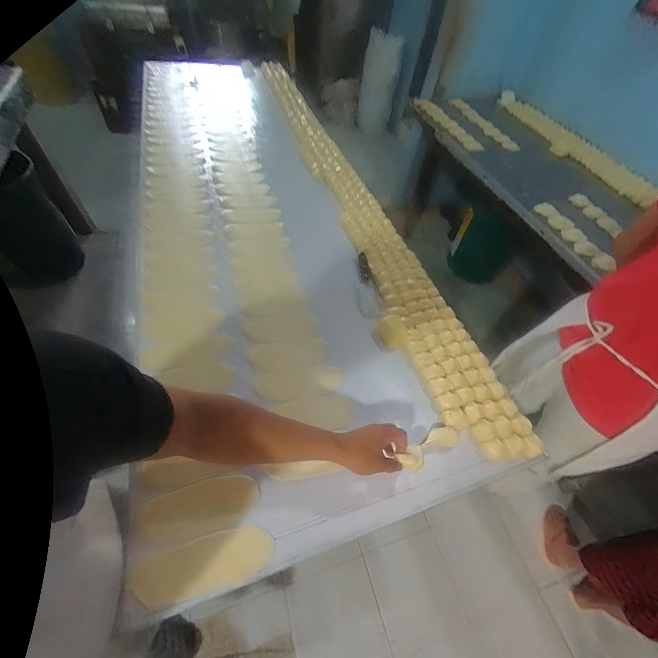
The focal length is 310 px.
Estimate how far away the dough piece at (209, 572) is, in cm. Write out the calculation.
Opposite edges: (130, 588), (274, 544)
Real span ~ 22.8 cm
Apparent span = sqrt((274 - 130)**2 + (588 - 544)**2) = 151 px
Depth = focal length * real span / apparent span = 310 * 22.8 / 151 = 46.8 cm
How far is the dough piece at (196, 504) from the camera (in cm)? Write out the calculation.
Opposite edges: (134, 529), (258, 490)
Real span ~ 21.5 cm
Apparent span = sqrt((258 - 134)**2 + (529 - 490)**2) = 130 px
Depth = focal length * real span / apparent span = 310 * 21.5 / 130 = 51.3 cm
